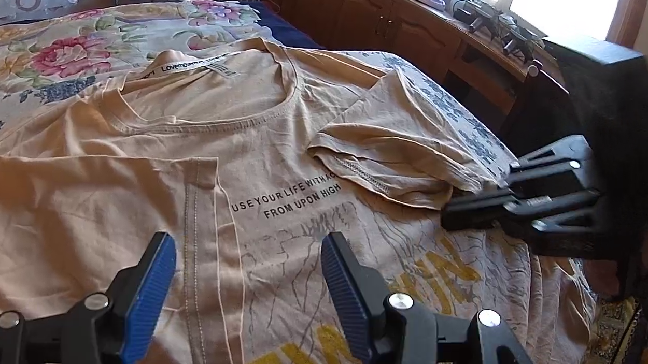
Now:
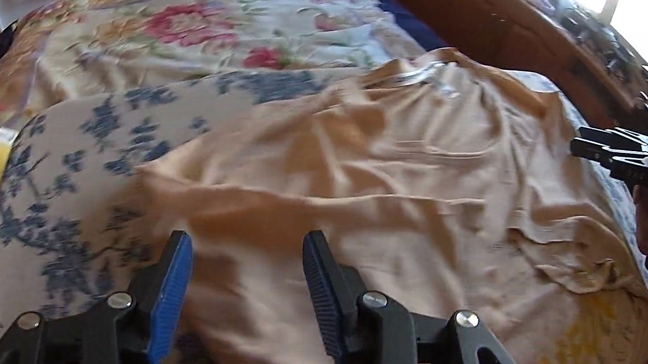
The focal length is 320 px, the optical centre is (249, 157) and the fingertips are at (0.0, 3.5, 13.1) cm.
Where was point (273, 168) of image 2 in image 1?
[32, 148]
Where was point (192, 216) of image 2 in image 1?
out of view
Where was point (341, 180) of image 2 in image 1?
[75, 152]
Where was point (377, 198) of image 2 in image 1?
[81, 157]
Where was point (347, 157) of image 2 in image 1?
[91, 136]
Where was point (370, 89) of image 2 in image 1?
[138, 80]
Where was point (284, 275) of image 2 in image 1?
[11, 221]
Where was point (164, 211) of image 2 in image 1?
out of view
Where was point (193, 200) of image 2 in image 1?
out of view
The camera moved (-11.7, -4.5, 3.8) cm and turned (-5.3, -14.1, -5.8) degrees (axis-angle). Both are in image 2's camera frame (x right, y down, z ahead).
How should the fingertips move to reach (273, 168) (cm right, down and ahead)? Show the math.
In image 1: (32, 148)
Lens distortion: too large to triangulate
Estimated depth ≈ 18.1 cm
Right of the camera = (x - centre x) · depth / focal length = (273 - 249) · 18.1 / 320 = 1.4 cm
Down from the camera = (y - centre y) · depth / focal length = (168 - 157) · 18.1 / 320 = 0.6 cm
Offset = (right, down, depth) - fingertips = (1.4, 0.6, 18.1) - (0.0, 3.5, 13.1) = (1.4, -2.9, 5.0) cm
If I closed now, would that point be between the fingertips? no
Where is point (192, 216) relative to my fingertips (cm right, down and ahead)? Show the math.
In image 1: out of view, so can't triangulate
Estimated depth ≈ 14.6 cm
Right of the camera = (x - centre x) · depth / focal length = (192 - 249) · 14.6 / 320 = -2.6 cm
Down from the camera = (y - centre y) · depth / focal length = (216 - 157) · 14.6 / 320 = 2.7 cm
Offset = (right, down, depth) - fingertips = (-2.6, 2.7, 14.6) - (0.0, 3.5, 13.1) = (-2.6, -0.8, 1.5) cm
If I closed now, would that point be between the fingertips? no
